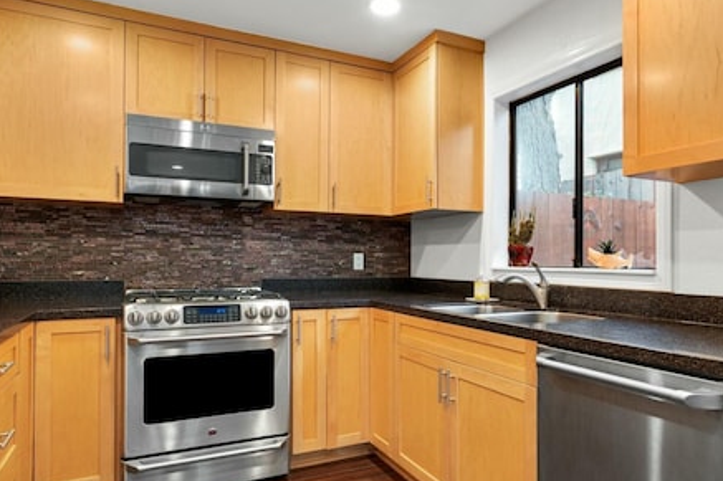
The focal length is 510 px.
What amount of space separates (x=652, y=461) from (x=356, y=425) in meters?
1.81

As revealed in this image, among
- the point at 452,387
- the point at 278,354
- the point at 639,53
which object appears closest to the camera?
the point at 639,53

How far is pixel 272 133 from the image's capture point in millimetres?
2995

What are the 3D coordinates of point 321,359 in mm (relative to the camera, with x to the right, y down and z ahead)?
(-210, 644, 2770)

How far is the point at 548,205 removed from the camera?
2683mm

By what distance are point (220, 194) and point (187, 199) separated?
0.71 feet

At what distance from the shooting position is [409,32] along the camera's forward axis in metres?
2.88

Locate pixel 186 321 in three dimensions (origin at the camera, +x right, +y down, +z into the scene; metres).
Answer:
(-0.82, 0.38, 2.43)

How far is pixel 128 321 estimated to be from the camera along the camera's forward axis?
91.7 inches

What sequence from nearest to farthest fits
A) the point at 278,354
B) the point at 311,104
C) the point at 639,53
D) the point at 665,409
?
1. the point at 665,409
2. the point at 639,53
3. the point at 278,354
4. the point at 311,104

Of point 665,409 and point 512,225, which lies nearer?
point 665,409

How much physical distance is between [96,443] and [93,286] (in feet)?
2.90

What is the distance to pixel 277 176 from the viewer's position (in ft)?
9.90

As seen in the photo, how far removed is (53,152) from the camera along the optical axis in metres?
2.59

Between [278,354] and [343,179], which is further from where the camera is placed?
[343,179]

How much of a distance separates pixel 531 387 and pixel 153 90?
238 centimetres

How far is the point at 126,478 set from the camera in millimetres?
2341

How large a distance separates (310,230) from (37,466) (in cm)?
188

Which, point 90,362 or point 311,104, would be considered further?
point 311,104

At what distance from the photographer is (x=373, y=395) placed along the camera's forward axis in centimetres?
284

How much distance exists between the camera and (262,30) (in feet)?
9.55

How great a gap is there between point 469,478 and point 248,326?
4.08ft

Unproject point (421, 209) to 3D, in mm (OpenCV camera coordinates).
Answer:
(354, -184, 2988)
